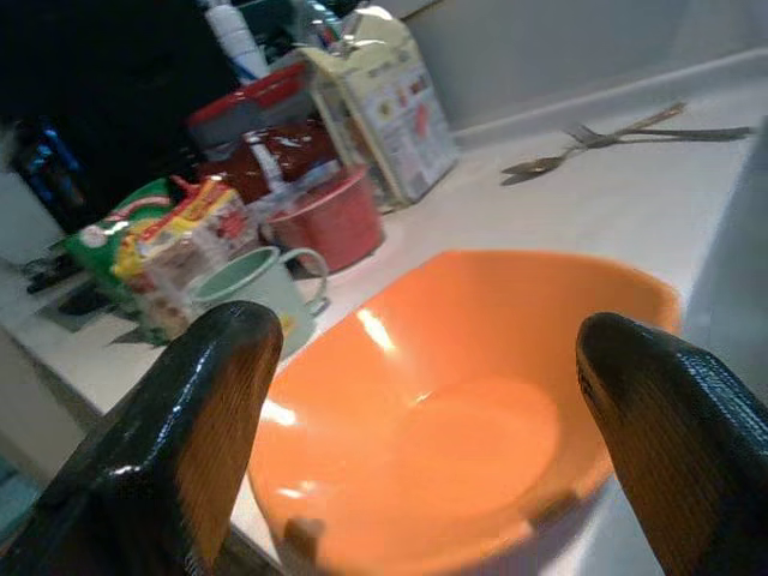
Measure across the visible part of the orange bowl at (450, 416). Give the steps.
True size ≈ 18.3 cm
Edges: (273, 540), (652, 276)
Apparent size = √((652 − 273)² + (540 − 276)²) = 462 px
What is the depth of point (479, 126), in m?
0.653
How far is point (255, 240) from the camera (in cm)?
53.9
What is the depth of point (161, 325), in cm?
51.5
